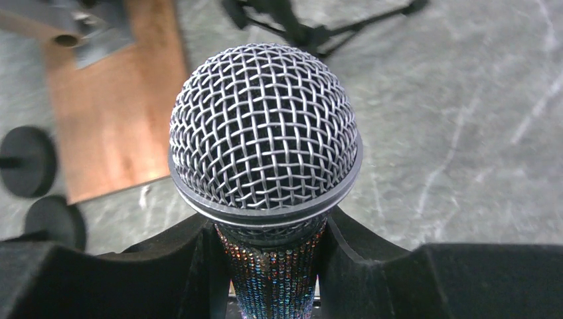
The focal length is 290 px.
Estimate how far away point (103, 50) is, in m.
0.370
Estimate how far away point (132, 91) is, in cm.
35.8
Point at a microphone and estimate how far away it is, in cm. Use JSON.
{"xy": [264, 154], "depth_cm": 5.8}
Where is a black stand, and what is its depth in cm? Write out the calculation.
Position in the image: (28, 155)
Endpoints: (28, 126), (28, 197)
Apparent size = 197 - 126 = 71 px
Physical size: about 10.4 cm
Depth = focal length * physical size / apparent size = 290 * 10.4 / 71 = 42.5 cm
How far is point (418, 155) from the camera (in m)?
0.274
